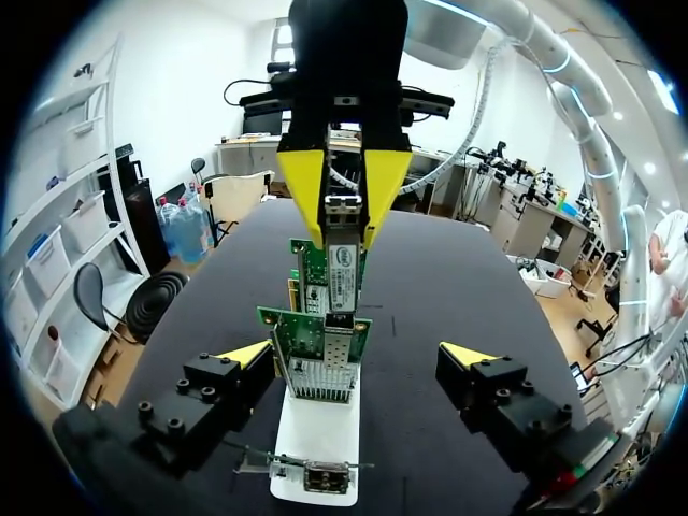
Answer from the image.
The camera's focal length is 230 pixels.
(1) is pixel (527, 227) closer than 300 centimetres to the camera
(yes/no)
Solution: yes
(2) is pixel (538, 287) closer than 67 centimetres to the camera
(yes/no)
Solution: no
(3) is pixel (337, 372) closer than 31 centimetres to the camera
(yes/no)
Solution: yes
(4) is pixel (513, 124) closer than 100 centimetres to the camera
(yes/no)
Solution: no
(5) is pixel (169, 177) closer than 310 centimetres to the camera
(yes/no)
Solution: yes
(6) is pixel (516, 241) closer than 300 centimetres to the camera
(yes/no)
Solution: yes
